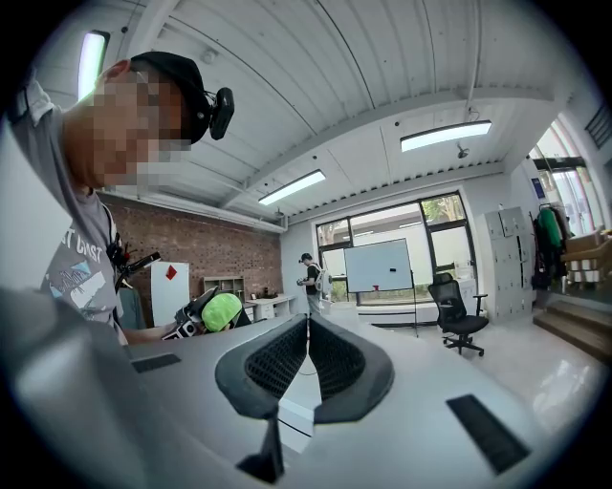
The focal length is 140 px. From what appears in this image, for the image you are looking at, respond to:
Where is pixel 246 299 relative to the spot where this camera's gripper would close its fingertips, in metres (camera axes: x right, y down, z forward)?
(-1.344, 1.185, 2.903)

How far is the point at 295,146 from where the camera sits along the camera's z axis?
164.5 centimetres

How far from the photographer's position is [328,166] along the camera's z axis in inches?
82.24

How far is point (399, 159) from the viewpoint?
1855mm

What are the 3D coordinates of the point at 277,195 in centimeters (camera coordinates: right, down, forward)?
(-43.8, -77.0, 214.6)

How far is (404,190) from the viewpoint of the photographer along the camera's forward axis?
2.470 m

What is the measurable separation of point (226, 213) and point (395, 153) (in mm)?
3114

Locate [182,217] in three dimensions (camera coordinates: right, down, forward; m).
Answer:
(-2.283, -0.509, 2.153)

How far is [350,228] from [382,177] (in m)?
1.439

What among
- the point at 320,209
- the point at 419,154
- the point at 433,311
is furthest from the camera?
the point at 320,209

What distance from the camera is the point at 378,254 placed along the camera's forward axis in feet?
8.138

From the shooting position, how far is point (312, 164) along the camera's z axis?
202.7cm

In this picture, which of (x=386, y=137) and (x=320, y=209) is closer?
(x=386, y=137)

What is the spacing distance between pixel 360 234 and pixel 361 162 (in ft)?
5.752

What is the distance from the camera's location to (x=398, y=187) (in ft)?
8.348

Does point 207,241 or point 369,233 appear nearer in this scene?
point 207,241

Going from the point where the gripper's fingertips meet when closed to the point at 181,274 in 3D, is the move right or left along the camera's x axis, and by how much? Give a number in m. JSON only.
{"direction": "left", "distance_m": 1.702}

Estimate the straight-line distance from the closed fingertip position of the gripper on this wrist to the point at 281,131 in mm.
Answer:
1893

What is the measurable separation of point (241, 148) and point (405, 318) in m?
3.933

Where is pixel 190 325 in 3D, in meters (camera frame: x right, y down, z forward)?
(-0.275, 0.192, 0.262)

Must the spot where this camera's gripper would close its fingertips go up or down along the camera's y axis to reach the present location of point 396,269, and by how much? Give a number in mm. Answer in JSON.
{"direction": "down", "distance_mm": 388}

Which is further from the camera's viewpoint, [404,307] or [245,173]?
[404,307]

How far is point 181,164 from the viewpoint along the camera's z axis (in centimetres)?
153.7

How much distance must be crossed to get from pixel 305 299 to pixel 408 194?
3492 millimetres

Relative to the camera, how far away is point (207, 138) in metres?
1.280

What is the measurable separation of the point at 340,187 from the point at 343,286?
7.617ft

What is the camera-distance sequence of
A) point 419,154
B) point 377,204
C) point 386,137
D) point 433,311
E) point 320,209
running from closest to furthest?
point 386,137, point 419,154, point 433,311, point 377,204, point 320,209
